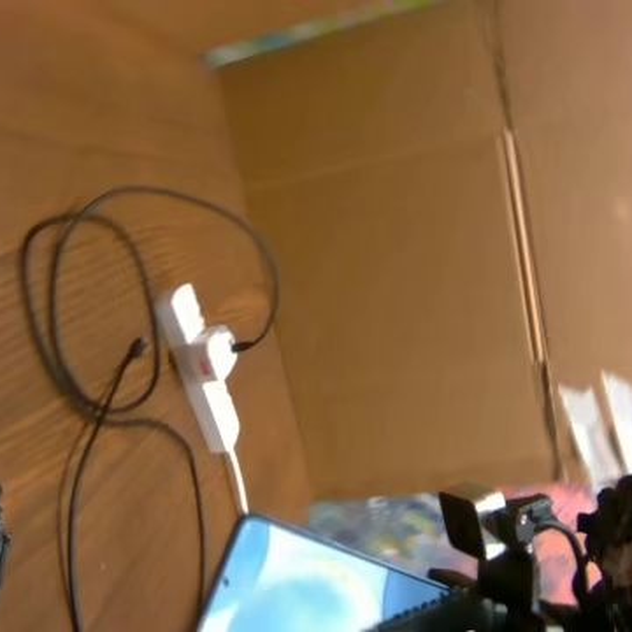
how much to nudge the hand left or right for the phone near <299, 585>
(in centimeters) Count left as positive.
-1

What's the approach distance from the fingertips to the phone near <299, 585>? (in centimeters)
15

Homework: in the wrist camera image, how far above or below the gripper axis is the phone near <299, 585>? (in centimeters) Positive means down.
20

